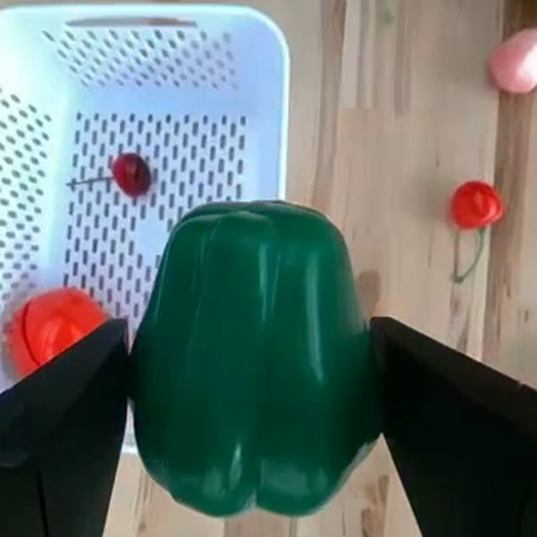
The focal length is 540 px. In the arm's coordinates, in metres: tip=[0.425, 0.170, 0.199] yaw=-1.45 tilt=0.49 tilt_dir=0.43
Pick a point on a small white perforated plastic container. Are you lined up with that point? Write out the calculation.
Small white perforated plastic container: at (97, 82)
Spot straight below the gripper: (255, 342)
Error right in the image ≈ -0.103 m
Error up in the image ≈ 0.137 m
Image right, in the arm's axes = (cos(yaw), sin(yaw)) = (cos(-1.45), sin(-1.45)) = (0.121, -0.993)
Image up, in the arm's axes = (-sin(yaw), cos(yaw)) = (0.993, 0.121)
Move = error right · image right + error up · image up = -0.103 · (0.121, -0.993) + 0.137 · (0.993, 0.121) = (0.124, 0.119) m
New position = tip + move = (0.425, 0.170) + (0.124, 0.119) = (0.549, 0.289) m
Length of the move = √(0.124² + 0.119²) = 0.172 m
Lined up (within 0.02 m)? 0.172 ≥ 0.02, so no
